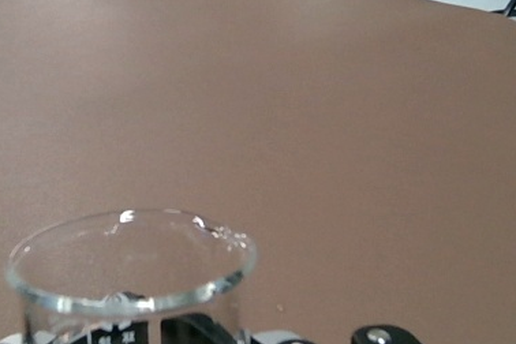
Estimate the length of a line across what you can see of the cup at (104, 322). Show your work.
True span ≈ 4.7 cm
Edge pixels: (25, 322), (239, 322)
Apparent span = 239 - 25 = 214 px
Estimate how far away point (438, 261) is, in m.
0.208
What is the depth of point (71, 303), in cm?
10.3
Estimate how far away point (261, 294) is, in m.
0.199
